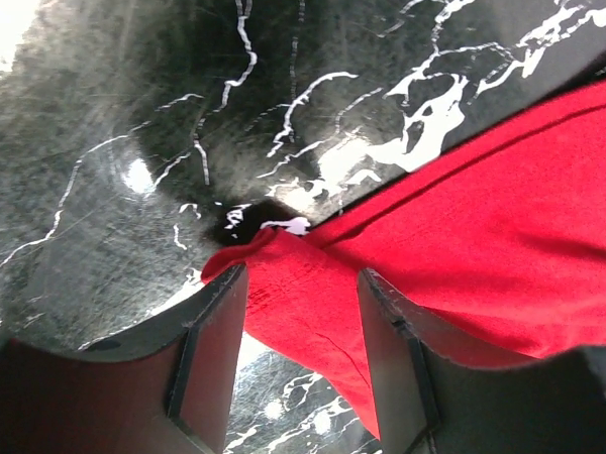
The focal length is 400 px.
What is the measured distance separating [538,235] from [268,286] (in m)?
0.130

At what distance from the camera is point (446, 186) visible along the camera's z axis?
0.167 metres

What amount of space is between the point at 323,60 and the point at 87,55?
0.069 metres

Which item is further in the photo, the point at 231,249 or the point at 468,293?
the point at 468,293

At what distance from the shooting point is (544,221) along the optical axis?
18.1 cm

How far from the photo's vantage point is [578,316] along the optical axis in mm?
215

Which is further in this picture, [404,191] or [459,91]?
[404,191]

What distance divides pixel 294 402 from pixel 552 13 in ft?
0.819

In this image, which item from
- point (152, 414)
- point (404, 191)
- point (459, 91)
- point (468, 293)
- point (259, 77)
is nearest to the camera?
point (152, 414)

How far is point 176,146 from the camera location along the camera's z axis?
0.430 ft

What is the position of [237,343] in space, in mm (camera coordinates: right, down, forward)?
(-22, 40, 134)

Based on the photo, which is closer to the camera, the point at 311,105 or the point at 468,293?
the point at 311,105

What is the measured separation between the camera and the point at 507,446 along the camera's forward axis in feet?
0.155

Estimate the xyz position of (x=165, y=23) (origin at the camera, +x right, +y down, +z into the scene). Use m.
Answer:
(-0.038, -0.056, 0.108)

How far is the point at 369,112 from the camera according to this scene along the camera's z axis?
0.462 ft

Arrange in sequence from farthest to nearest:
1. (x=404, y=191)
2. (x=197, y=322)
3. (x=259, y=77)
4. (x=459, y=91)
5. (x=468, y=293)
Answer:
(x=468, y=293)
(x=404, y=191)
(x=459, y=91)
(x=259, y=77)
(x=197, y=322)

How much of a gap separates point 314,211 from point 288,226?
0.013 m

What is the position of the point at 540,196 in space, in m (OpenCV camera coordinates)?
(0.107, -0.014, 0.174)

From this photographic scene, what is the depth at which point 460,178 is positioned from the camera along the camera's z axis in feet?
0.541

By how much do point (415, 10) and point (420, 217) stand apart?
84mm

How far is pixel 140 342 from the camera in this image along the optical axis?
0.258 feet

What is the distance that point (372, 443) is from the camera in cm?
34.8
